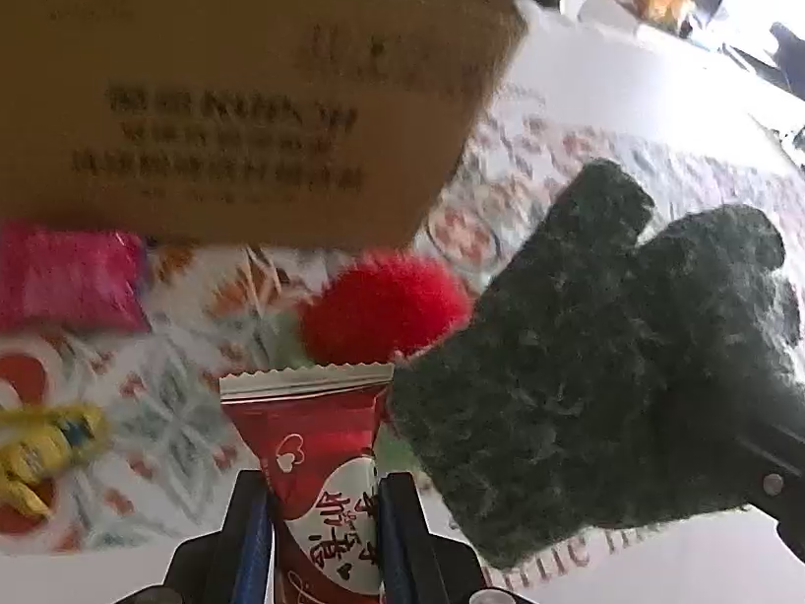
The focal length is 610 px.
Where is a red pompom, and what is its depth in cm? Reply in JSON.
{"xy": [386, 303], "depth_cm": 23.0}
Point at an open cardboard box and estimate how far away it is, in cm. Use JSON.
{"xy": [223, 61], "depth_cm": 21.1}
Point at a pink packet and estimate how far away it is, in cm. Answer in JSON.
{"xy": [64, 280], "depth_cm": 24.3}
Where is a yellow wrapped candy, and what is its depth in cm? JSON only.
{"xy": [27, 450], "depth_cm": 19.8}
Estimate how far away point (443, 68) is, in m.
0.229
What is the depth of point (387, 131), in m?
0.254
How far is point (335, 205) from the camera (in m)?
0.290
